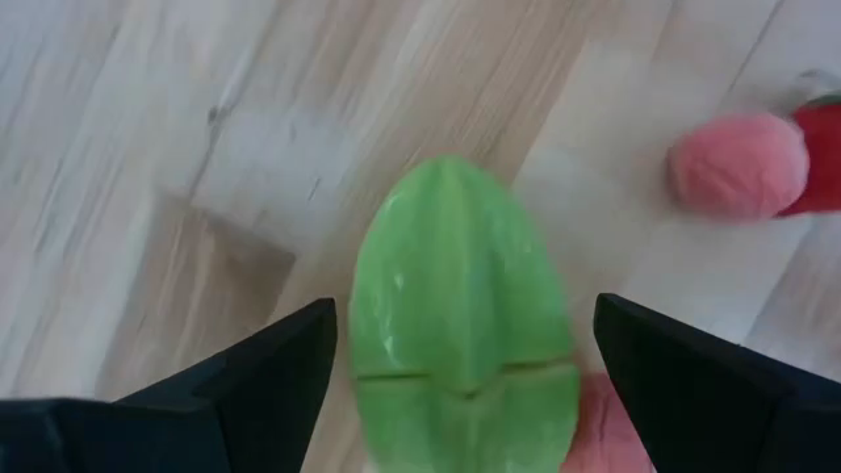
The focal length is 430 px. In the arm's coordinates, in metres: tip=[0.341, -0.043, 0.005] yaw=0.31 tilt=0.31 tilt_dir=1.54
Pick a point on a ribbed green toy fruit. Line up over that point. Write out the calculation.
Ribbed green toy fruit: pixel (465, 373)
Going straight down, the gripper lands at: (463, 315)
Gap right in the picture ≈ -0.005 m
Gap up in the picture ≈ -0.006 m
Picture right, in the arm's axes = (cos(yaw), sin(yaw)) = (cos(0.31), sin(0.31)) = (0.952, 0.305)
Picture up, in the arm's axes = (-sin(yaw), cos(yaw)) = (-0.305, 0.952)
Move = gap right × picture right + gap up × picture up = -0.005 × (0.952, 0.305) + (-0.006) × (-0.305, 0.952) = (-0.003, -0.007) m
Goal = tip + move = (0.341, -0.043) + (-0.003, -0.007) = (0.338, -0.050) m
Length of the move = √((-0.003)² + (-0.007)²) = 0.008 m
Lined up before the move (within 0.02 m)? 0.008 < 0.02, so yes
